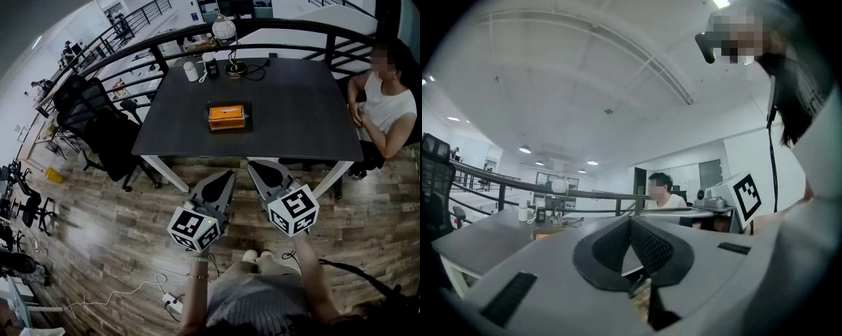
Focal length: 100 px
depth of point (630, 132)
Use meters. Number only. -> 3.82
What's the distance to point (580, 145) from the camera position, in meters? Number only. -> 4.56
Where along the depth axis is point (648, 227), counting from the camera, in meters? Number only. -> 0.08
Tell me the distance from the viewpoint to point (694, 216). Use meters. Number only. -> 0.10
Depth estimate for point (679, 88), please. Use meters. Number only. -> 1.77
